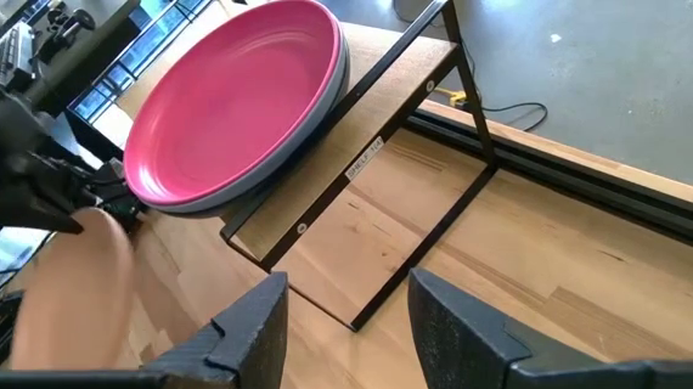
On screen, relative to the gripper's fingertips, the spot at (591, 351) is lower.
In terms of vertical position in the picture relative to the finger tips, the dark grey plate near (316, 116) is further up.
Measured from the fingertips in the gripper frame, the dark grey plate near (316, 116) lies 0.3 in to the left, 1.2 in up and 5.9 in forward.
